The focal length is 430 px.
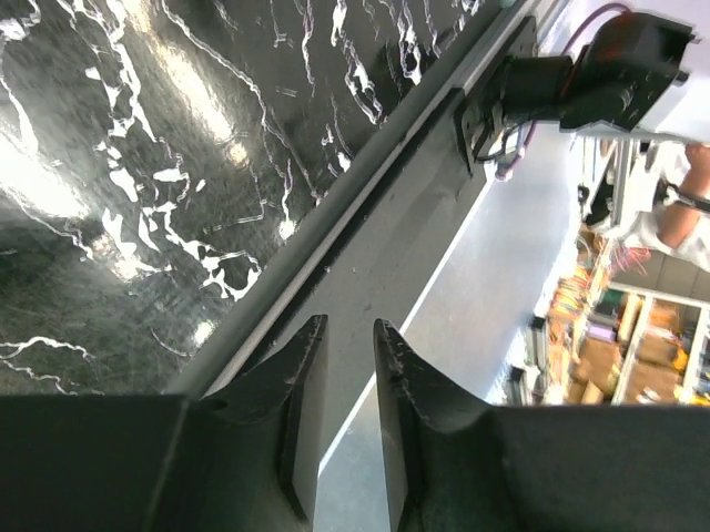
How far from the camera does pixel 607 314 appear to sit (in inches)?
139.79

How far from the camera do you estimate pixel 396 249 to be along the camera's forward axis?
0.36m

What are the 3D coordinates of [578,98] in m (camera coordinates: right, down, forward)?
(0.197, -0.153, 0.380)

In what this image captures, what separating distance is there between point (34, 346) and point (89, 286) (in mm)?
29

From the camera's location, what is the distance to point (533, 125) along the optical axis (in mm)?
531

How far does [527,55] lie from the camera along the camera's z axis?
0.47 meters

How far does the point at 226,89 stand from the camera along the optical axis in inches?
8.22

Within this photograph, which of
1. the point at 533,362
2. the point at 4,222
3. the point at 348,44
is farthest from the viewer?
the point at 533,362

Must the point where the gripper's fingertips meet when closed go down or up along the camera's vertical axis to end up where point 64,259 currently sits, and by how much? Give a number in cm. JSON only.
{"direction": "up", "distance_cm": 2.3}

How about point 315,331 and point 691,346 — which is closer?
point 315,331

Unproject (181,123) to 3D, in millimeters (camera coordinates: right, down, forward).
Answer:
(-79, -66, 194)

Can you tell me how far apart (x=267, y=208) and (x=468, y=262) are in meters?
0.30

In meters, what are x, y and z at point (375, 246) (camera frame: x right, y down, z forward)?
(0.015, -0.018, 0.337)

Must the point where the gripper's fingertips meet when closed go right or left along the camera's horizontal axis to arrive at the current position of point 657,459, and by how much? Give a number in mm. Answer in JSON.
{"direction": "right", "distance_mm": 24}

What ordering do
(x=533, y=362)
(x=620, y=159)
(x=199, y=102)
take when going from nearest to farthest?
(x=199, y=102)
(x=533, y=362)
(x=620, y=159)

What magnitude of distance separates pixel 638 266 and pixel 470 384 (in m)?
3.55

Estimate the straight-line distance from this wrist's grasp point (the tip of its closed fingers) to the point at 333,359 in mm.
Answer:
180

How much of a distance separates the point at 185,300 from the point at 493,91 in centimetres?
35.4

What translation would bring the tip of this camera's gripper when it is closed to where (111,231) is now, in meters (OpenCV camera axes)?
(-0.101, -0.036, 0.031)

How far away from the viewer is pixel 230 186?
0.730 ft

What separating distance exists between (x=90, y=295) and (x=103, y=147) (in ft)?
0.20

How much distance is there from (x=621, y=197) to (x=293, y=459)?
5.045ft

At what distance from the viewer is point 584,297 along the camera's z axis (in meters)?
3.35

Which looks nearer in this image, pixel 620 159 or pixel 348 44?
pixel 348 44

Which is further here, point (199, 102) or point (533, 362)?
point (533, 362)

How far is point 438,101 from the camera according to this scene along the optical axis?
15.13 inches

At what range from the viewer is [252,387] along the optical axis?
83 millimetres
